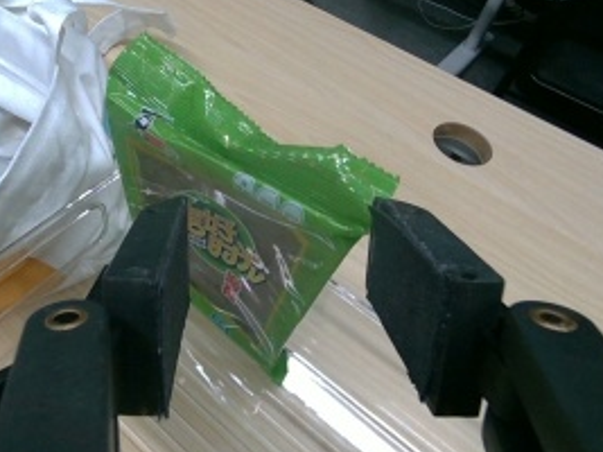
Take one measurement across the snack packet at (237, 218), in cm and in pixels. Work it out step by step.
Physical span ≈ 10.2 cm
Endpoints: (116, 146), (331, 275)
Span in pixels = √((331 - 116)² + (275 - 146)²) = 251 px
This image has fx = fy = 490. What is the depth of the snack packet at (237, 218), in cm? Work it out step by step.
Depth = focal length × physical span / span in pixels = 490 × 10.2 / 251 = 19.9 cm
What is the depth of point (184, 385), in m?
0.260
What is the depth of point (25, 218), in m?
0.218
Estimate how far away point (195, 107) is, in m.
0.179
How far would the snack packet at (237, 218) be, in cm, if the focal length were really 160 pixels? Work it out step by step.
Depth = focal length × physical span / span in pixels = 160 × 10.2 / 251 = 6.5 cm
